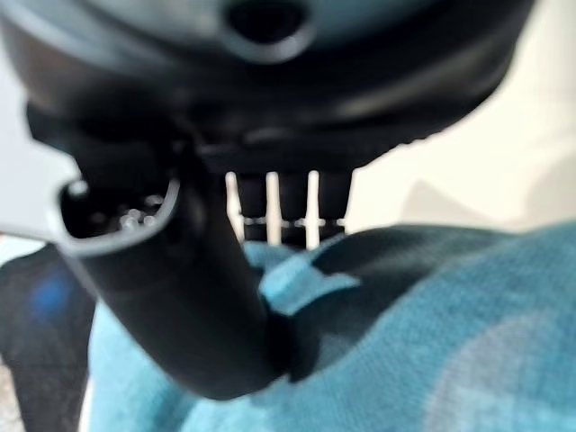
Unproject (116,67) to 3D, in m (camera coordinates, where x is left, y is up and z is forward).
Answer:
(0.028, 0.026, 0.045)

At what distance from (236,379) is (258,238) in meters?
0.074

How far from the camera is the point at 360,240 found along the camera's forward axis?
0.109 meters

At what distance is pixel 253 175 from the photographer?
4.93 inches

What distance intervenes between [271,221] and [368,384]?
3.84 inches

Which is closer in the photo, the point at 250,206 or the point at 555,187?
the point at 250,206

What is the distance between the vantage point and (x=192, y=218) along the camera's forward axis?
0.062 meters

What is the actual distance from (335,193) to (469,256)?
0.070 metres

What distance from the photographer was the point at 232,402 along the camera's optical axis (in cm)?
10.0

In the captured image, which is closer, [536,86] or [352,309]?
[352,309]

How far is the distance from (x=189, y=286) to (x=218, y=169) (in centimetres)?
3.1

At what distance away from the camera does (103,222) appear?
66 millimetres

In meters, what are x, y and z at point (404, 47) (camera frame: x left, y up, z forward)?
(-0.020, 0.030, 0.046)

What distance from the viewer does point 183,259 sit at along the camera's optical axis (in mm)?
62

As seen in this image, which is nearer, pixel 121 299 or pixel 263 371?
pixel 121 299

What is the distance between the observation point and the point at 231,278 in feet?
0.242

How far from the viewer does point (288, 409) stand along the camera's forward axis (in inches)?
3.57

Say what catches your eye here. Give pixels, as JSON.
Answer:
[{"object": "fabric", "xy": [405, 334]}]
